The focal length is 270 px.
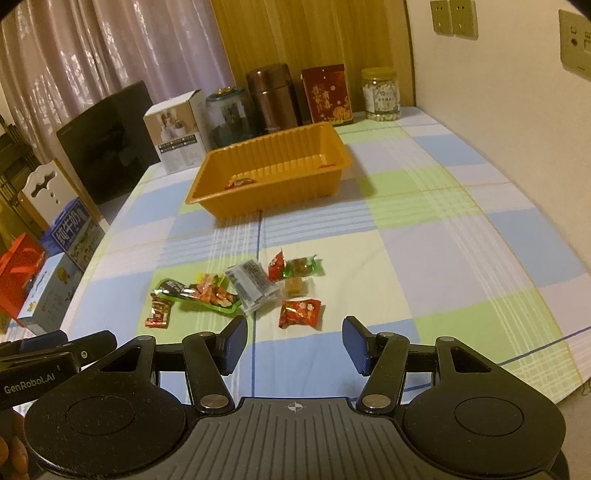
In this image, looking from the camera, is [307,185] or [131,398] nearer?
[131,398]

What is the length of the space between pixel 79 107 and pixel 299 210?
1.819 meters

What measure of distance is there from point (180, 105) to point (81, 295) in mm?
469

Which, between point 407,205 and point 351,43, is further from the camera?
point 351,43

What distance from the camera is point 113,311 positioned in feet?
1.192

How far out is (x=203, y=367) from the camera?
73 millimetres

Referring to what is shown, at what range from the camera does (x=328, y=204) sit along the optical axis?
434 mm

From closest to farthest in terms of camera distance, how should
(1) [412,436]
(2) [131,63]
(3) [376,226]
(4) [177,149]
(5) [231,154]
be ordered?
(1) [412,436]
(3) [376,226]
(5) [231,154]
(4) [177,149]
(2) [131,63]

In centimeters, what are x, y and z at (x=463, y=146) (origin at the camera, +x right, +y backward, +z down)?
(36.6, -49.1, -24.1)

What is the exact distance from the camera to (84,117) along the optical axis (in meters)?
0.659

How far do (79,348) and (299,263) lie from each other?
25.6 centimetres

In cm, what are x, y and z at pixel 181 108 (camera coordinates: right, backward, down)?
(-26.8, -54.7, -34.9)

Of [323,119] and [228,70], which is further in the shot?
[228,70]

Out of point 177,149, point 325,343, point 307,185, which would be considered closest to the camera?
point 325,343

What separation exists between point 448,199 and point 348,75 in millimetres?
484

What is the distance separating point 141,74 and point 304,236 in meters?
1.608

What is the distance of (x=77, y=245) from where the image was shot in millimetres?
770

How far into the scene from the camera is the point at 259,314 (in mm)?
315

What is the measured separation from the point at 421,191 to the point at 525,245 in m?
0.190

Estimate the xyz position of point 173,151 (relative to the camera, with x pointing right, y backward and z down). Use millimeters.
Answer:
(-312, -626, -269)

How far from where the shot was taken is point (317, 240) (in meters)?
0.381

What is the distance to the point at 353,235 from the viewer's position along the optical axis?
0.373 metres

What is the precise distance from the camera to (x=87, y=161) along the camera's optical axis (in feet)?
2.559
